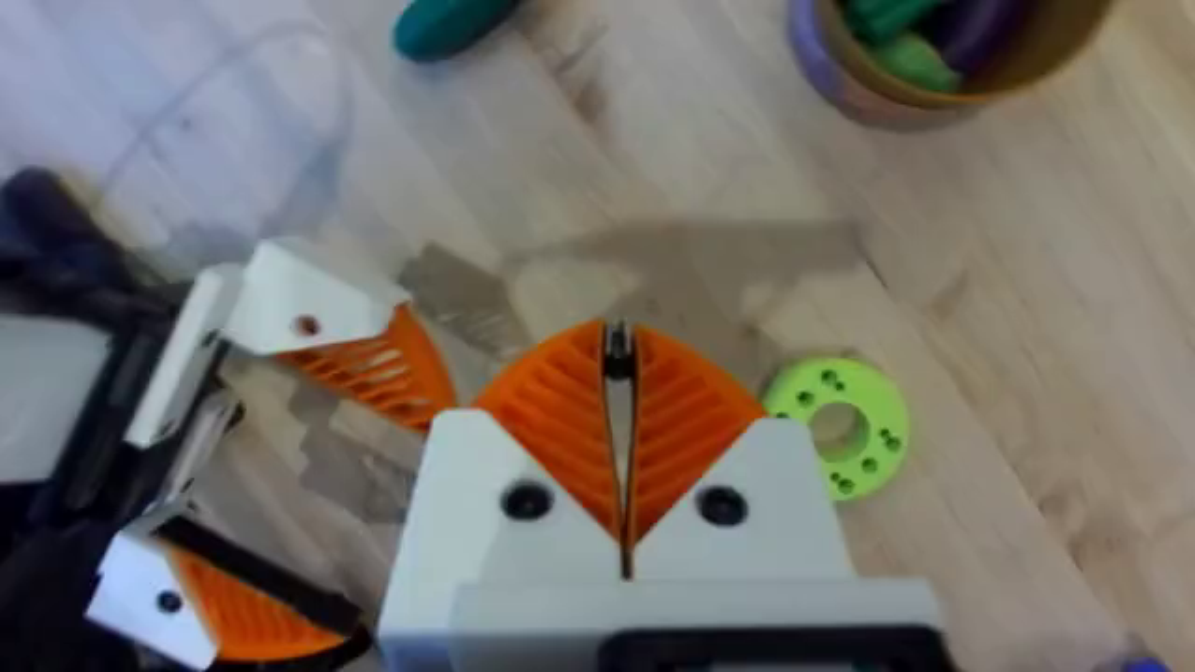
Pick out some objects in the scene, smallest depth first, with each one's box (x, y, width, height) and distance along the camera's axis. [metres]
1. dark green object: [872, 32, 90, 61]; 0.382 m
2. lime green ring: [764, 358, 145, 144]; 0.417 m

